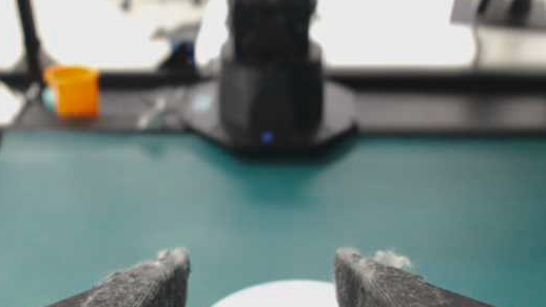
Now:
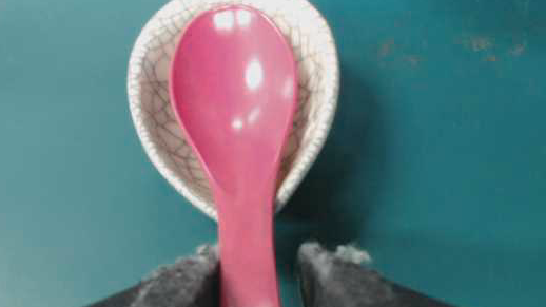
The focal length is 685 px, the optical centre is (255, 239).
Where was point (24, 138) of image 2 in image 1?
out of view
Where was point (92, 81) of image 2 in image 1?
out of view
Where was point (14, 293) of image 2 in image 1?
out of view
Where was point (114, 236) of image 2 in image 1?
out of view
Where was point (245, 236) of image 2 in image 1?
out of view
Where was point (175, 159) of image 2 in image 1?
out of view
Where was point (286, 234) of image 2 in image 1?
out of view
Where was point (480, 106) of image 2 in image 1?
out of view
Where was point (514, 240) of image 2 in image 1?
out of view
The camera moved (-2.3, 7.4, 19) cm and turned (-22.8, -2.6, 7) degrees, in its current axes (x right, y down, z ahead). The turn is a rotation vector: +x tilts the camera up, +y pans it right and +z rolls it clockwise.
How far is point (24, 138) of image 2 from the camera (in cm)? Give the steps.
Match in image 1: out of view, so can't triangulate
Estimated depth ≈ 22.4 cm
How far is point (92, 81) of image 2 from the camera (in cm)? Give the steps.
Match in image 1: out of view, so can't triangulate
Estimated depth ≈ 23.5 cm
